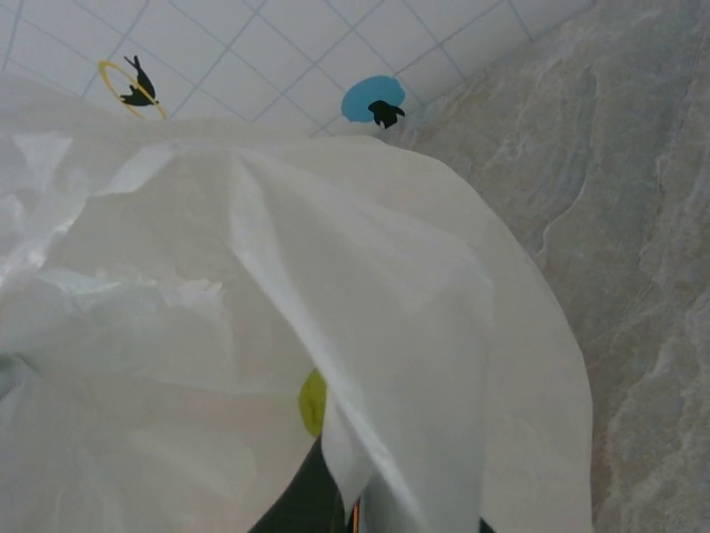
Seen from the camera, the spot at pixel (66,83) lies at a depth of 56.2 cm.
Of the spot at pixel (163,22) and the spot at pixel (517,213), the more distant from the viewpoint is the spot at pixel (163,22).
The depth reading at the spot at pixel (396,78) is 50.2 cm.
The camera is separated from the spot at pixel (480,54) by 46.1 cm.
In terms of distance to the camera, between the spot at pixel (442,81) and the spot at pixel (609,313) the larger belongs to the spot at pixel (442,81).
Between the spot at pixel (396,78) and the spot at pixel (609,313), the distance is 35.7 cm.
